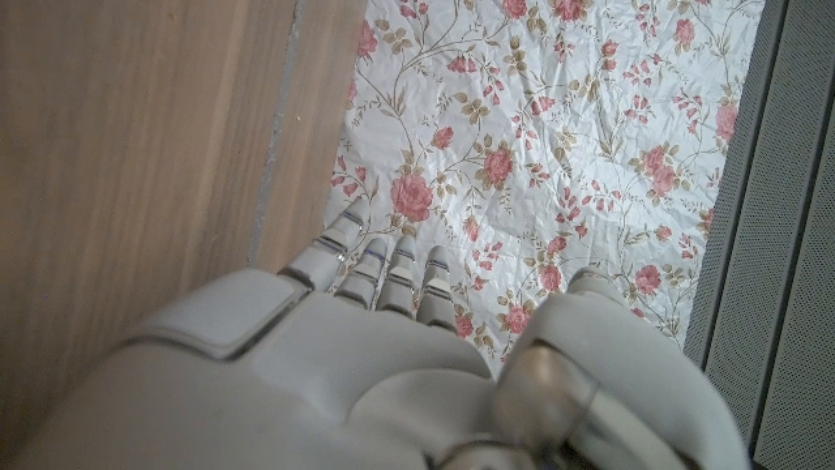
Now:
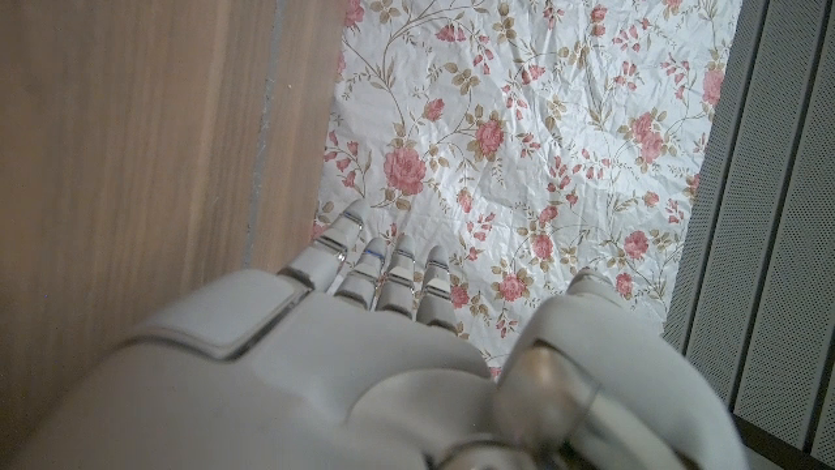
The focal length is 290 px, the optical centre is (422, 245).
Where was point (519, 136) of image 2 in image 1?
[528, 166]
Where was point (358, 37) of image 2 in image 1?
[370, 66]
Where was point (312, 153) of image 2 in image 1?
[319, 179]
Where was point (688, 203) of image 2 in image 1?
[702, 238]
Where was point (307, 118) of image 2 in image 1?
[315, 146]
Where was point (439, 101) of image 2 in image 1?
[448, 129]
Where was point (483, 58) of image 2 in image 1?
[493, 88]
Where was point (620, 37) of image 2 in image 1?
[631, 71]
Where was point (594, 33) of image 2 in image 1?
[605, 67]
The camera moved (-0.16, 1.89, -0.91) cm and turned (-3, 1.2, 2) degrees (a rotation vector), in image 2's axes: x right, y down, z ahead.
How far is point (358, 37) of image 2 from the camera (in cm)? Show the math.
In image 1: (370, 66)
Lens distortion: small, but non-square pixels can throw off triangulation
Estimated depth ~ 50.6 cm
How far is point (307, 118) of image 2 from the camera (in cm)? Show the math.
In image 1: (315, 146)
Lens distortion: small, but non-square pixels can throw off triangulation
Estimated depth ~ 37.2 cm
